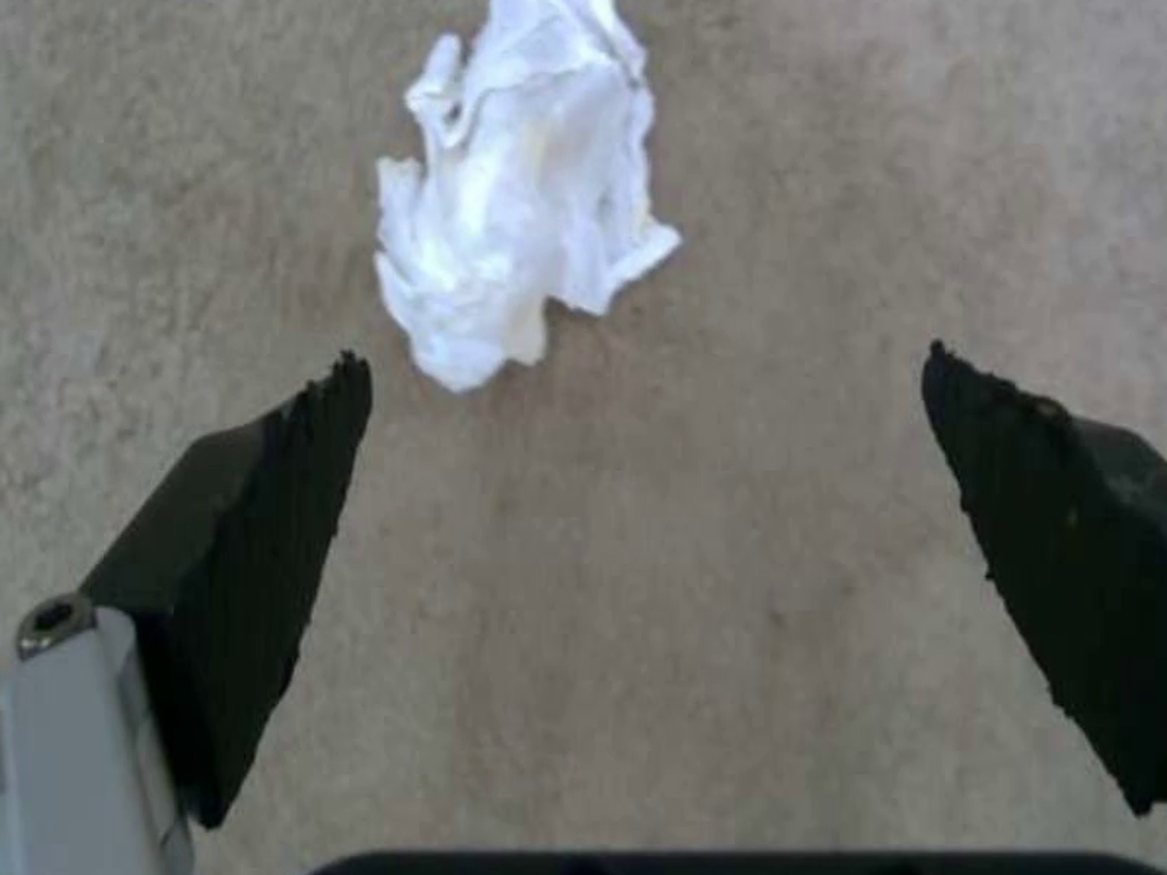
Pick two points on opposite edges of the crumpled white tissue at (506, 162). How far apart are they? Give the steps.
Physical size ≈ 9.0 cm
Edge pixels: (377, 187), (647, 135)
Size in pixels = √((647 − 377)² + (187 − 135)²) = 275 px
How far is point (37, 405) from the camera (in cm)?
21.6
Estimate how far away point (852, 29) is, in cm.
26.2
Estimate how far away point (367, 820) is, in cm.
20.6
